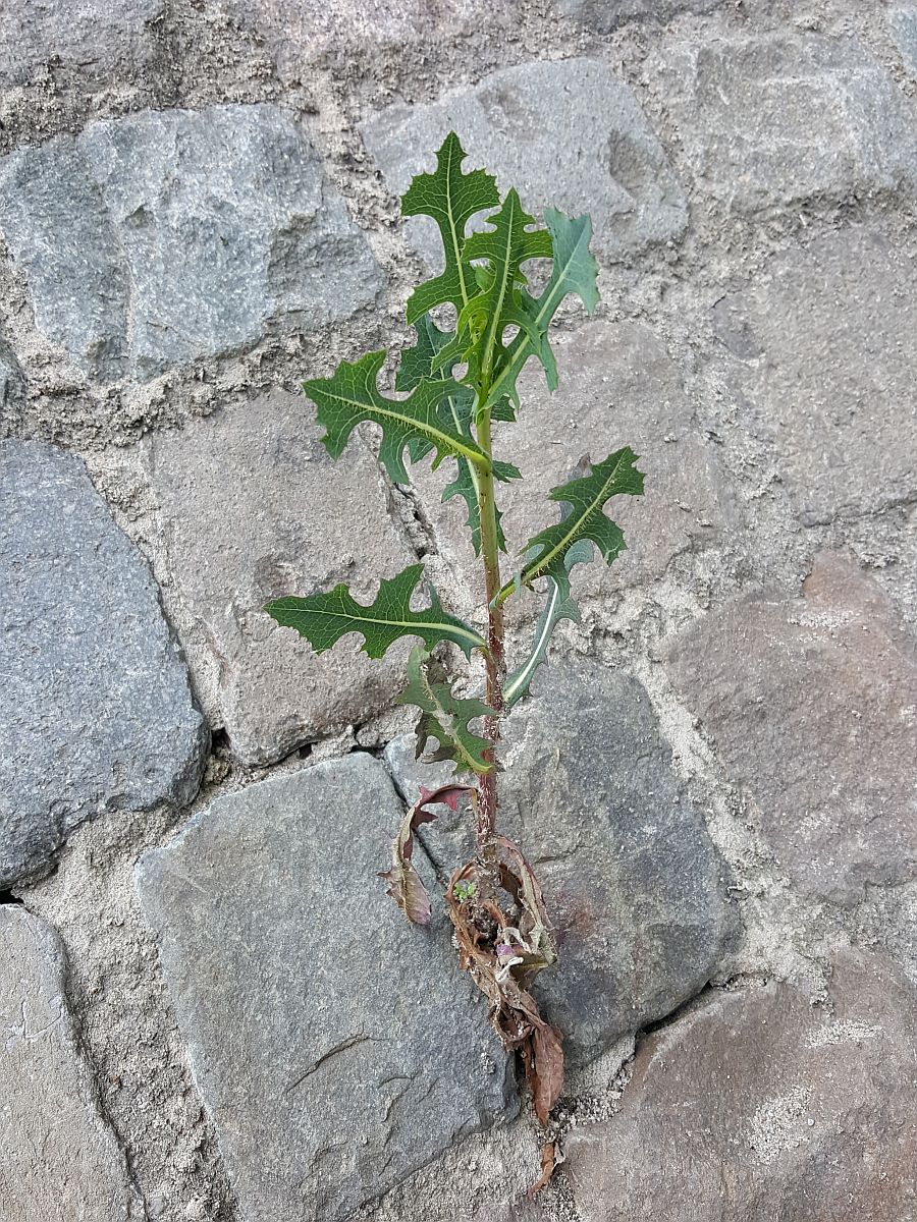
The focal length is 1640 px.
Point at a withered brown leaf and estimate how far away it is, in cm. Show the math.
Position in the image: (403, 849)
Endpoints: (401, 909), (433, 789)
Apparent size = √((433 − 401)² + (909 − 789)²) = 124 px
Physical size ≈ 4.8 cm
Depth = focal length × physical size / apparent size = 1640 × 4.8 / 124 = 63.5 cm
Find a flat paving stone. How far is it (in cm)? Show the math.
Position in the image: (598, 853)
Endpoints: (539, 673), (656, 1018)
Apparent size = √((656 − 539)² + (1018 − 673)²) = 364 px
Physical size ≈ 15.4 cm
Depth = focal length × physical size / apparent size = 1640 × 15.4 / 364 = 69.4 cm
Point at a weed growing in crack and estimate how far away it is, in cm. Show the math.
Position in the image: (457, 434)
Endpoints: (450, 133), (545, 1123)
Apparent size = √((545 − 450)² + (1123 − 133)²) = 995 px
Physical size ≈ 34.7 cm
Depth = focal length × physical size / apparent size = 1640 × 34.7 / 995 = 57.2 cm
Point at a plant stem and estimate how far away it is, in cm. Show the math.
Position in the image: (494, 671)
Endpoints: (483, 396), (490, 891)
Apparent size = √((490 − 483)² + (891 − 396)²) = 495 px
Physical size ≈ 17.9 cm
Depth = focal length × physical size / apparent size = 1640 × 17.9 / 495 = 59.3 cm
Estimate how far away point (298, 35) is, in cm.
81.8
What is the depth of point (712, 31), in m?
0.883
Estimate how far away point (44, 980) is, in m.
0.645
